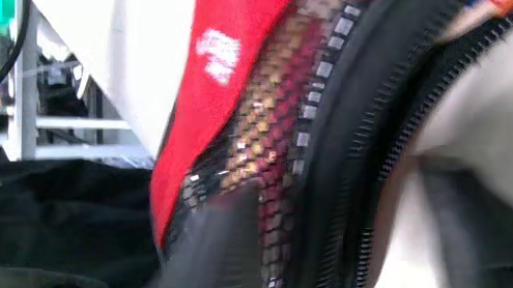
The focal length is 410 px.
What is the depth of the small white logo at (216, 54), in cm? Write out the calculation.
Actual size ≈ 1.3 cm
Edges: (207, 73), (226, 35)
Size in the image = √((226 - 207)² + (73 - 35)²) = 42 px
Distance = focal length × actual size / size in the image = 410 × 1.3 / 42 = 12.7 cm
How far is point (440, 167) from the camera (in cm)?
9.5
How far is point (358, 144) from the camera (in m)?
0.094
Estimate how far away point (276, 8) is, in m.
0.100
